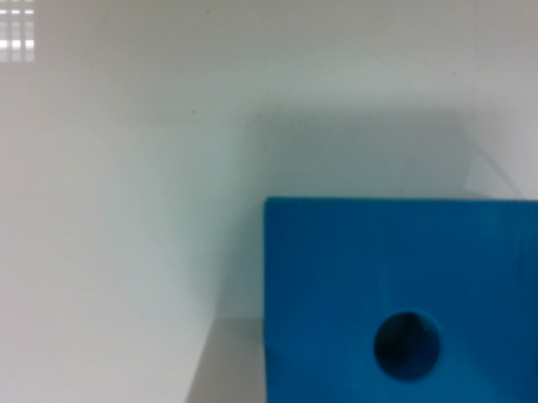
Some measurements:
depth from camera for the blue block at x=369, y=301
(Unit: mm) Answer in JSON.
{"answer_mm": 123}
